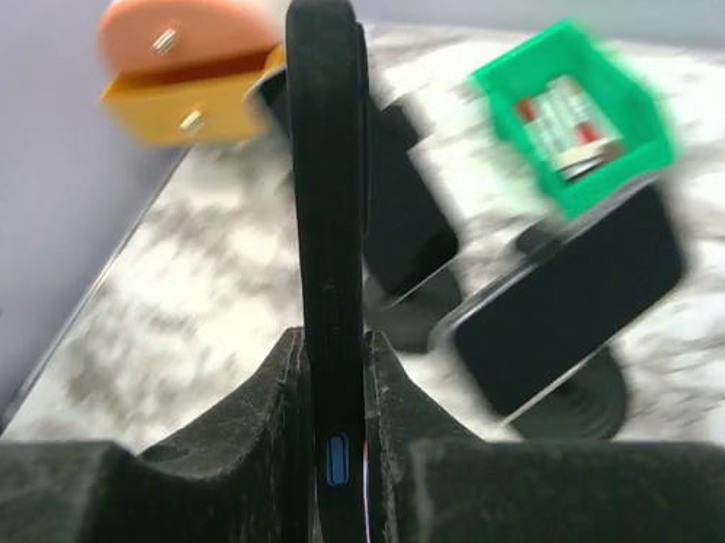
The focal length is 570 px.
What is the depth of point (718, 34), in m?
0.59
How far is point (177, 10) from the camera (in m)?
0.55
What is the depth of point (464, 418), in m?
0.51
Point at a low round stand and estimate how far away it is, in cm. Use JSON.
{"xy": [407, 323], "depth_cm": 55.3}
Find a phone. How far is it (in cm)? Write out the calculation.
Position in the image: (517, 337)
Endpoints: (469, 375), (672, 225)
Size in the image = sqrt((672 - 469)**2 + (375 - 225)**2) = 252 px
Real size ~ 13.7 cm
Distance = focal length * real size / size in the image = 570 * 13.7 / 252 = 31.0 cm
